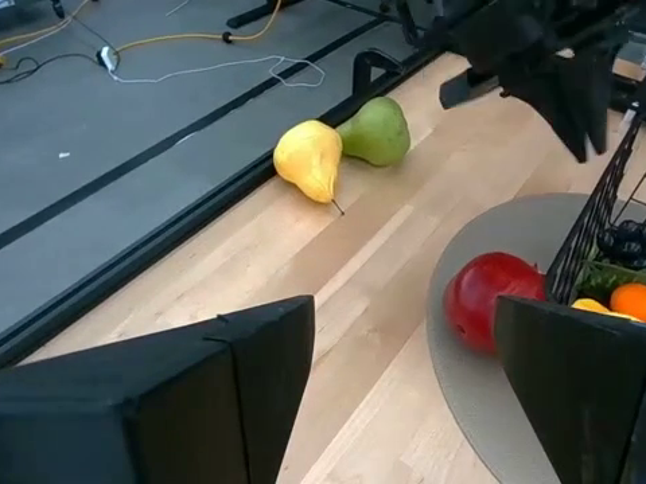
The spot at pixel (586,354) is it farther from camera than the green apple located at (377,131)? True or false?
False

Give the depth of the yellow pear located at (310,159) relative to the camera. No need to be exact.
Roughly 0.50 metres

For my depth test, please say which of the spot at pixel (568,30) and the spot at pixel (308,178) is the farther object.
The spot at pixel (308,178)

Distance between the spot at pixel (420,235) and the yellow pear located at (310,159) please
No need to be exact.
Roughly 0.16 metres

quick q: the spot at pixel (129,303) under 0.9 metres from the cam? True or false?
True

Tell me the distance from the camera to the spot at pixel (420,235). No need to be exact.
Roughly 0.51 metres

I'm wondering how far the spot at pixel (568,30) is from the green apple located at (377,131). No need to be exact.
Roughly 0.28 metres

Measured from the camera, is the spot at pixel (298,230) farther than the spot at pixel (53,409)? True or false?
True

